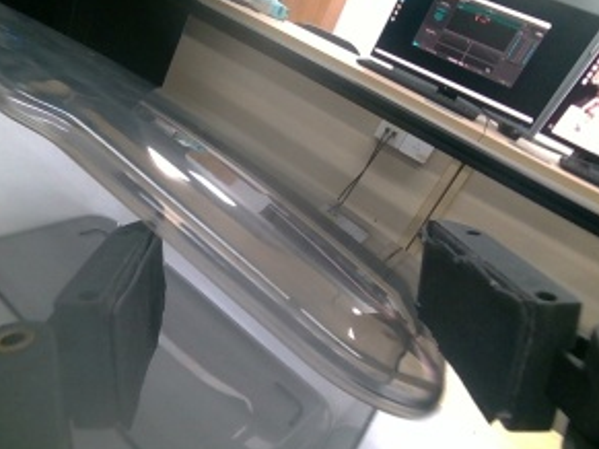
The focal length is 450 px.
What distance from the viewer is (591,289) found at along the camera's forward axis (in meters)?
1.281

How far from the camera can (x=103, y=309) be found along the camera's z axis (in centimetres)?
6.5

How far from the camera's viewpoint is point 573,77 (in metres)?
1.444

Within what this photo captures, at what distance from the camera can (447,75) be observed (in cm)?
160.8

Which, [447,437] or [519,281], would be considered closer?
[519,281]

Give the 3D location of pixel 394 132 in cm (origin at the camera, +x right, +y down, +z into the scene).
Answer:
(27.2, -26.7, 133.8)

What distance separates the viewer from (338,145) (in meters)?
1.440

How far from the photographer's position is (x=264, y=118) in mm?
1529

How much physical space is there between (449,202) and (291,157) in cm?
52.1

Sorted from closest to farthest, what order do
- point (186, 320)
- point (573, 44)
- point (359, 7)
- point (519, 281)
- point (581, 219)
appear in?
point (519, 281), point (186, 320), point (581, 219), point (573, 44), point (359, 7)

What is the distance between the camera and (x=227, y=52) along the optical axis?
4.994 ft

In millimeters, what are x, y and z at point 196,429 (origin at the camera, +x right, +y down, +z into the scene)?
(-52, 103, 220)

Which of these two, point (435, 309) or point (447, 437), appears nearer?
point (435, 309)

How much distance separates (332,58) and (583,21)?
74.8 cm

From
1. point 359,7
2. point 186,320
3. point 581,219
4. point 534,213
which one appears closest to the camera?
point 186,320

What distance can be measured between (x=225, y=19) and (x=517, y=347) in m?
1.220

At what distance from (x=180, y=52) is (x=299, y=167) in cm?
62.9

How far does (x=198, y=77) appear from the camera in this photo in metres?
1.598

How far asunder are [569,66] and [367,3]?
292.8 centimetres

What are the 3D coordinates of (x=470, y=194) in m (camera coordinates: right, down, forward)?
(0.491, -0.087, 1.354)

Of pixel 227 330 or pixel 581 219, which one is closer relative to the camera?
pixel 227 330

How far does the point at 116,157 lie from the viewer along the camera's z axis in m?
0.106

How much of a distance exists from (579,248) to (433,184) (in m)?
0.406
